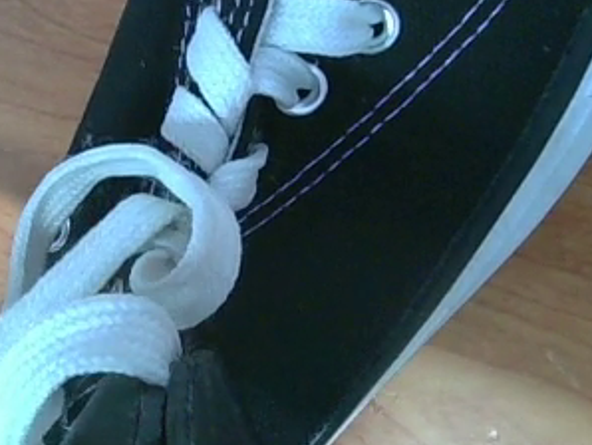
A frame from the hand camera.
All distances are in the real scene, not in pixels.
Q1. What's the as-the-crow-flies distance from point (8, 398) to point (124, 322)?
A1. 0.7 inches

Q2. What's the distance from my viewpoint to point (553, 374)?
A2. 6.1 inches

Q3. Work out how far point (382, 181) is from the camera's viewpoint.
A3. 5.4 inches

